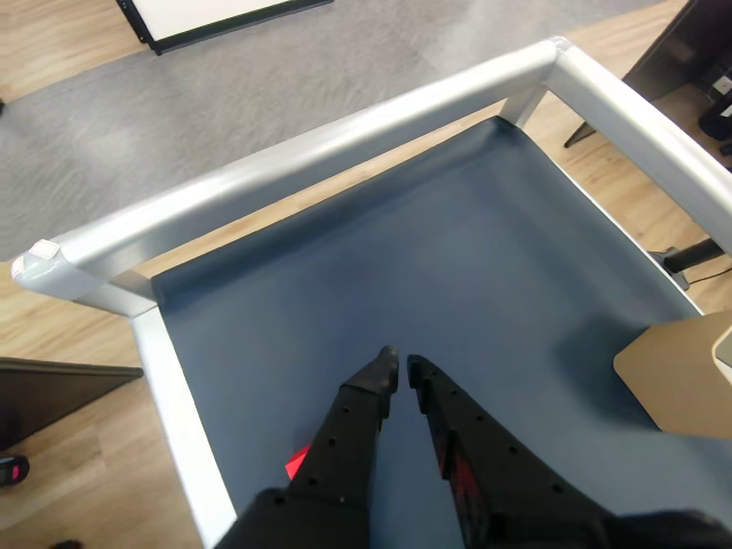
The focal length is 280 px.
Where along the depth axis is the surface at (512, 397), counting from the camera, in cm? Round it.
approximately 20cm

